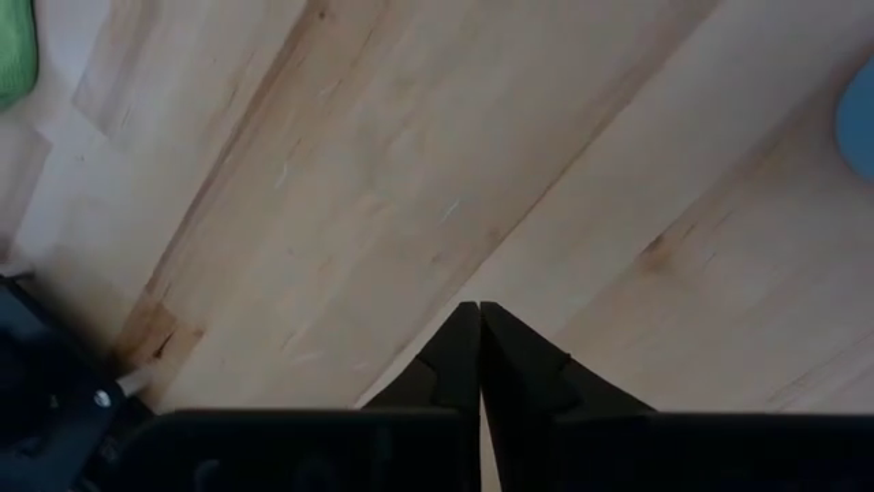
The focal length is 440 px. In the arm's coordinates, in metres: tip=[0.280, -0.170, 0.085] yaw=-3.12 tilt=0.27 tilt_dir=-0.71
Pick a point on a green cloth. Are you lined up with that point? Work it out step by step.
Green cloth: pixel (22, 69)
Spot straight below the gripper: (505, 257)
Gap right in the picture ~ -0.264 m
Gap up in the picture ~ 0.096 m
Picture right, in the arm's axes = (cos(yaw), sin(yaw)) = (cos(-3.12), sin(-3.12)) = (-1.000, -0.022)
Picture up, in the arm's axes = (-sin(yaw), cos(yaw)) = (0.022, -1.000)
Move = gap right * picture right + gap up * picture up = -0.264 * (-1.000, -0.022) + 0.096 * (0.022, -1.000) = (0.266, -0.090) m
Target = tip + move = (0.280, -0.170) + (0.266, -0.090) = (0.546, -0.260) m
Distance to move = sqrt(0.266**2 + (-0.090)**2) = 0.281 m
Lined up (within 0.02 m)? 0.281 >= 0.02, so no
